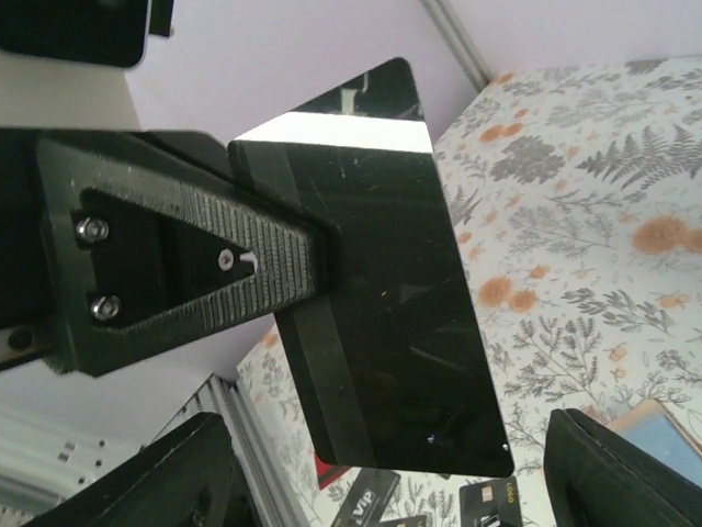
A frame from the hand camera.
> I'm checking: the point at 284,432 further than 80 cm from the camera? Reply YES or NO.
NO
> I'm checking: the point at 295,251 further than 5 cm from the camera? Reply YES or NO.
YES
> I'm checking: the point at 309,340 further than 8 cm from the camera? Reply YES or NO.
YES
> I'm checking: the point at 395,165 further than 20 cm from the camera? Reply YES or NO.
NO
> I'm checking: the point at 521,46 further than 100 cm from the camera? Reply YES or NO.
NO
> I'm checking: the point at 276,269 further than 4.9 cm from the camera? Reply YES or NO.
YES
